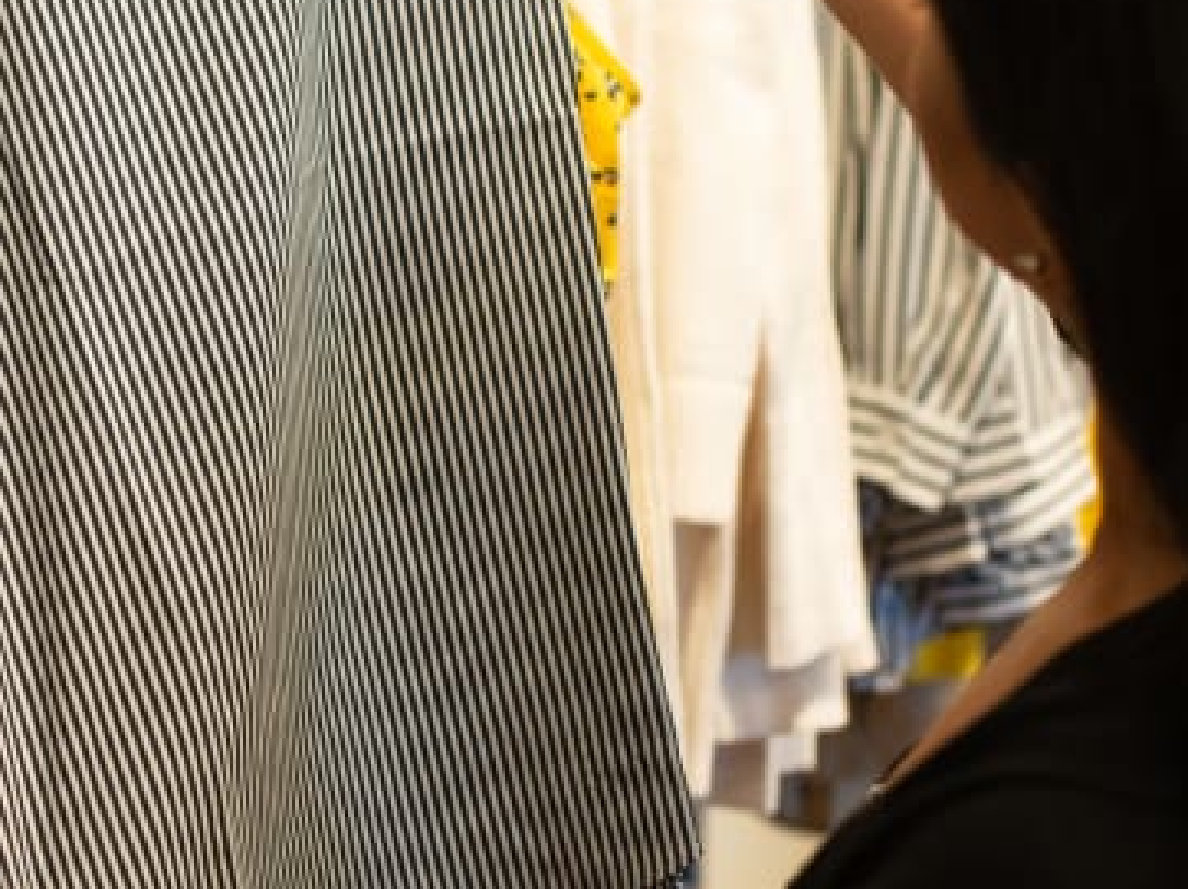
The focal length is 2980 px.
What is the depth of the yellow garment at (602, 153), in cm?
155.4
